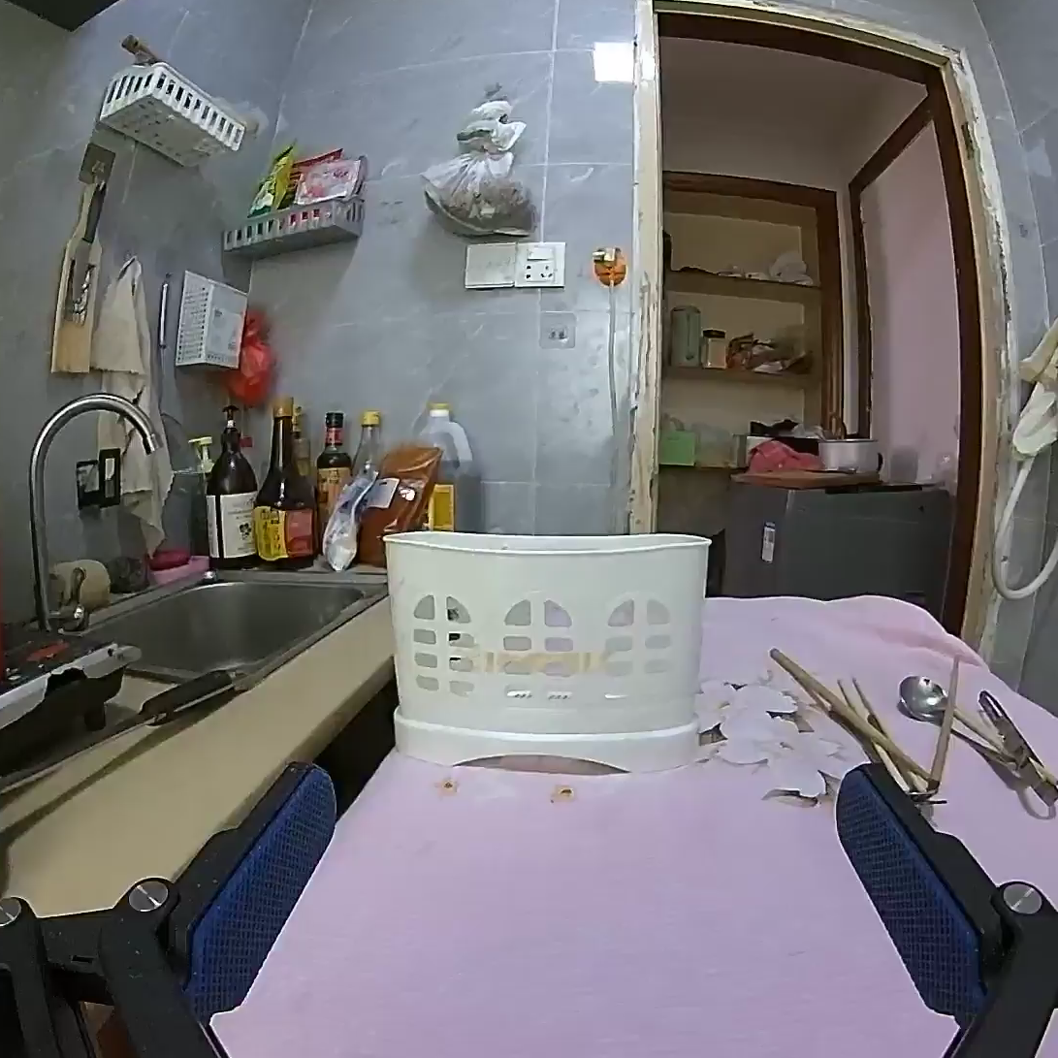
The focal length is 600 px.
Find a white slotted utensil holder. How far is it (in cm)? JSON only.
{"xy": [548, 650], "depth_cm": 31.3}
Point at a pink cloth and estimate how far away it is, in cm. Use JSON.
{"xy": [577, 913], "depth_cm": 21.8}
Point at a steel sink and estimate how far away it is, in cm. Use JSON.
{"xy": [227, 622], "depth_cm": 77.3}
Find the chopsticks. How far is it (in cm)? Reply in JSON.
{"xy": [852, 719], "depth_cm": 39.0}
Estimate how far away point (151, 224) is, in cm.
61.3
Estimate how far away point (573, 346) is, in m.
0.942
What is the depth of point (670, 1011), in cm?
16.6
